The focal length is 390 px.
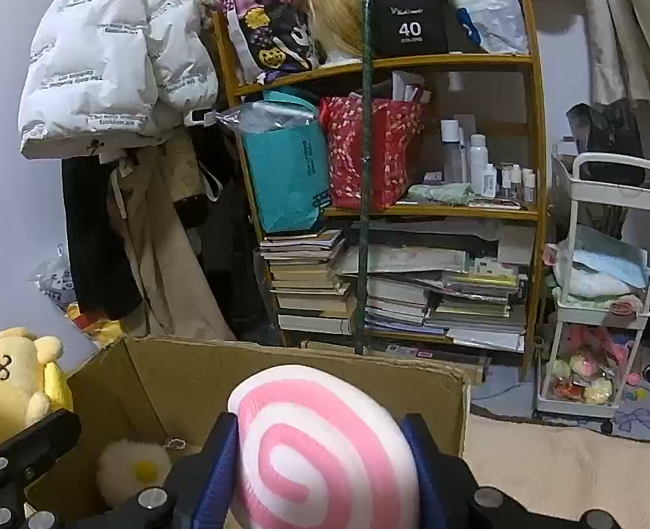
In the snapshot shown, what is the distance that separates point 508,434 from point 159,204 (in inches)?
36.87

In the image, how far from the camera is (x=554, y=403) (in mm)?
712

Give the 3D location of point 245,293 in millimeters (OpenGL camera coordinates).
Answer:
(-236, -82, -1144)

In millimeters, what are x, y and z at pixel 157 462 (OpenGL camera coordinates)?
(-116, -131, -225)

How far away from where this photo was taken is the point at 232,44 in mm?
812

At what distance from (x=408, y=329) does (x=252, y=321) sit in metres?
0.489

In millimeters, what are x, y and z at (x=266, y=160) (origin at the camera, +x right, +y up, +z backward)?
(-126, 229, -836)

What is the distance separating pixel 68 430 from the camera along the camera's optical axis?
12.5 centimetres

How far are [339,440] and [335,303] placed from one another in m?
0.888

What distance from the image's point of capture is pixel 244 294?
45.16 inches

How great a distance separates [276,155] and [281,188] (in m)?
0.080

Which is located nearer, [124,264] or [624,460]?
[624,460]

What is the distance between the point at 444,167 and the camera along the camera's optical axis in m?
0.859

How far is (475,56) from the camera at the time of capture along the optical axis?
2.106 ft

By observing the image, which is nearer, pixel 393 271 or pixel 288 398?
pixel 288 398

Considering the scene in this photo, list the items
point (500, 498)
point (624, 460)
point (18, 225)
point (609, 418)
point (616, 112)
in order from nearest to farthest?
point (500, 498), point (624, 460), point (616, 112), point (609, 418), point (18, 225)

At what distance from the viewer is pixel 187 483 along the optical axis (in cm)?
7.7

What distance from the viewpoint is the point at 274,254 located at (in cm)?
96.6

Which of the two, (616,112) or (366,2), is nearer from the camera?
(616,112)

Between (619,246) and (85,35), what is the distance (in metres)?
1.160

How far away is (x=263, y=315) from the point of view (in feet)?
3.783

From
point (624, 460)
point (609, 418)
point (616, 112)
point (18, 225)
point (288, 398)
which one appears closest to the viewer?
point (288, 398)

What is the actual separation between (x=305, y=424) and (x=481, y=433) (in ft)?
0.769
